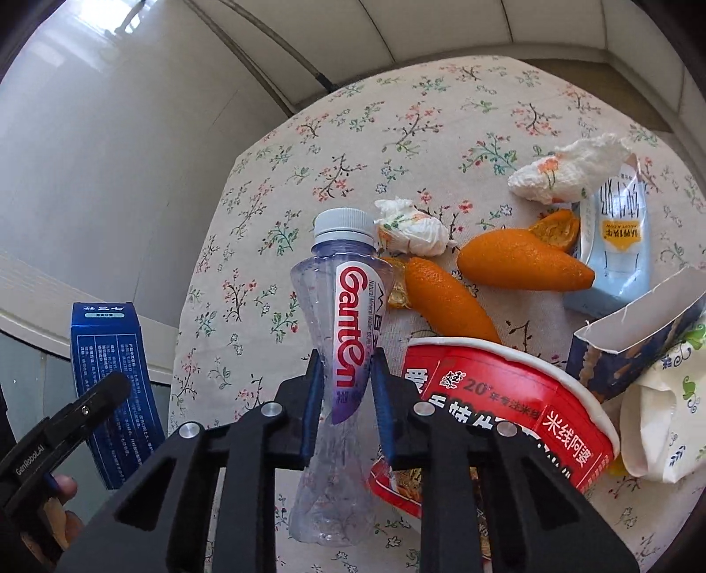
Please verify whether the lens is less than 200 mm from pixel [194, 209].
no
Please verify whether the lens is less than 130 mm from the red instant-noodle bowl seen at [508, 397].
yes
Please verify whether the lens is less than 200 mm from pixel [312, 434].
yes
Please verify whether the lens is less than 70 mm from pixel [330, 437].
no
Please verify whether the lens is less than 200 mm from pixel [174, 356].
no
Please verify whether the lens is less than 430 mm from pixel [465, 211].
yes
